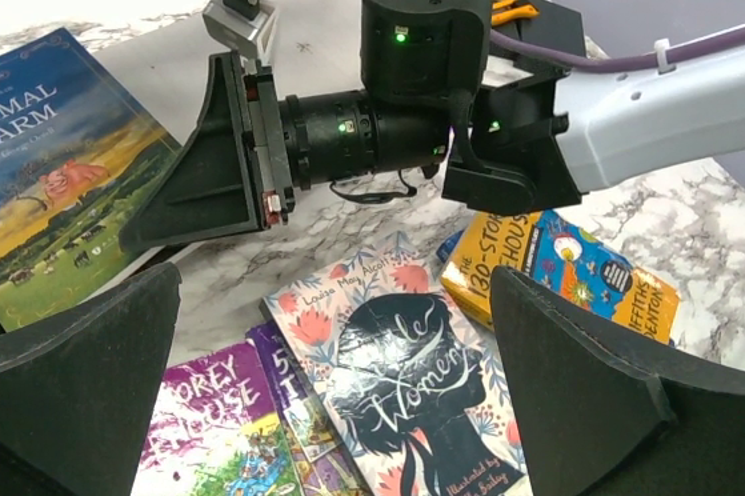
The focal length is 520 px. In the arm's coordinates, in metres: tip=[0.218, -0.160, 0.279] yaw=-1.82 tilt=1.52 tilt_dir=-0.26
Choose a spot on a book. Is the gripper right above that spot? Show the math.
Book: pixel (215, 462)
Where the gripper would land: (256, 455)
Error right in the image: about -0.025 m
Error up in the image: about -0.004 m
Image right, in the arm's axes = (cos(yaw), sin(yaw)) = (cos(-1.82), sin(-1.82)) = (-0.247, -0.969)
Image up, in the arm's axes = (-sin(yaw), cos(yaw)) = (0.969, -0.247)
Move = error right * image right + error up * image up = -0.025 * (-0.247, -0.969) + (-0.004) * (0.969, -0.247) = (0.002, 0.025) m
Goal = tip + move = (0.218, -0.160) + (0.002, 0.025) = (0.220, -0.135) m
Length of the move = sqrt(0.002^2 + 0.025^2) = 0.025 m
Lined up (within 0.02 m)? 0.025 >= 0.02, so no
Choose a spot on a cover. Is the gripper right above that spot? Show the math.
Cover: pixel (411, 386)
Where the gripper would land: (256, 455)
Error right in the image: about 0.102 m
Error up in the image: about 0.049 m
Image right, in the arm's axes = (cos(yaw), sin(yaw)) = (cos(-1.82), sin(-1.82)) = (-0.247, -0.969)
Image up, in the arm's axes = (-sin(yaw), cos(yaw)) = (0.969, -0.247)
Move = error right * image right + error up * image up = 0.102 * (-0.247, -0.969) + 0.049 * (0.969, -0.247) = (0.022, -0.111) m
Goal = tip + move = (0.218, -0.160) + (0.022, -0.111) = (0.240, -0.271) m
Length of the move = sqrt(0.022^2 + (-0.111)^2) = 0.113 m
Lined up (within 0.02 m)? 0.113 >= 0.02, so no
